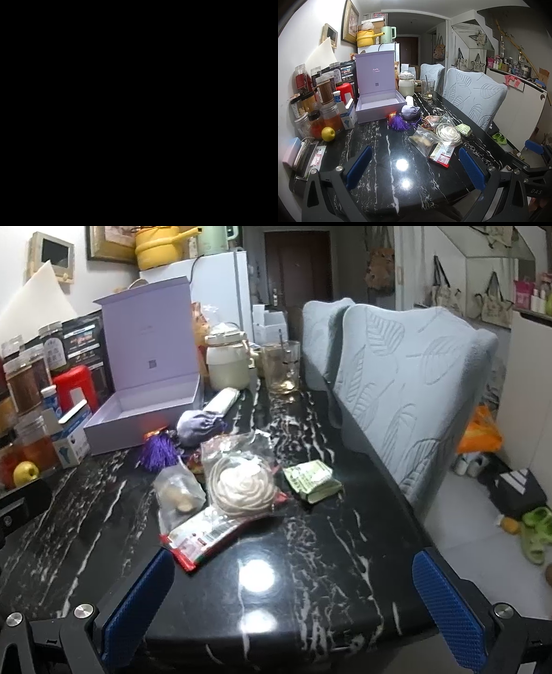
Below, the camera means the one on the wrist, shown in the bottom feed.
what depth is the point at (169,668) at It's 6.8in away.
What's the camera's distance to the purple tassel at (157,455)? I'd estimate 16.0in.
The point at (183,621) is how far from the camera? 7.8in, roughly.
